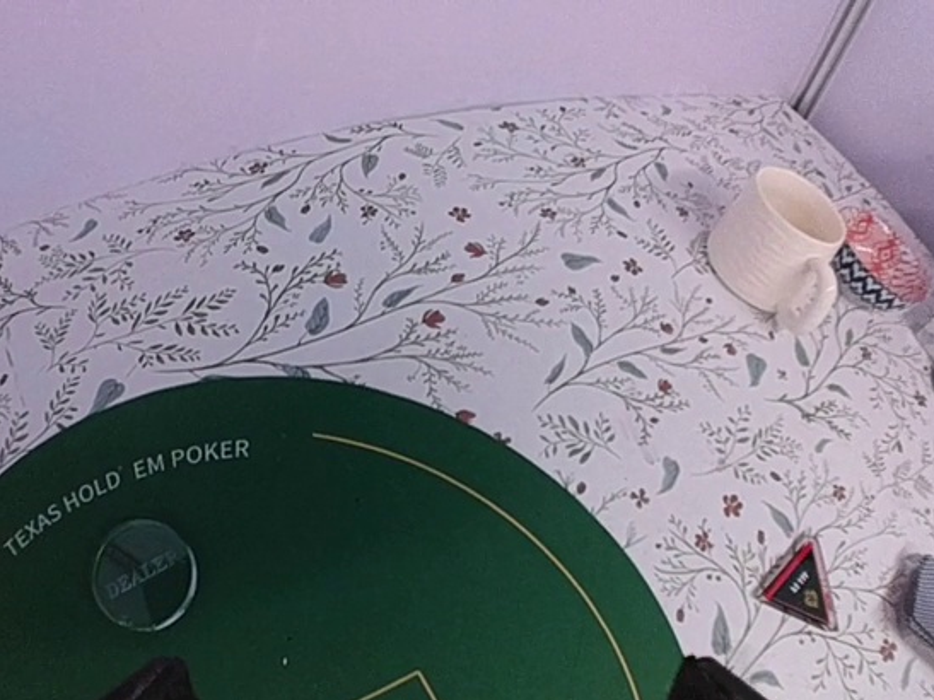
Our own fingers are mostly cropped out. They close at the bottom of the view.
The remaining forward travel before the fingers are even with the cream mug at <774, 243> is 33 cm.
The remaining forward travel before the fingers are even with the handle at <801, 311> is 32 cm.
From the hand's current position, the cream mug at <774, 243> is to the right.
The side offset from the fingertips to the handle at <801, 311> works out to 29 cm right.
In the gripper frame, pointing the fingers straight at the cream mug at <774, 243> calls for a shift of 26 cm right and 3 cm up.
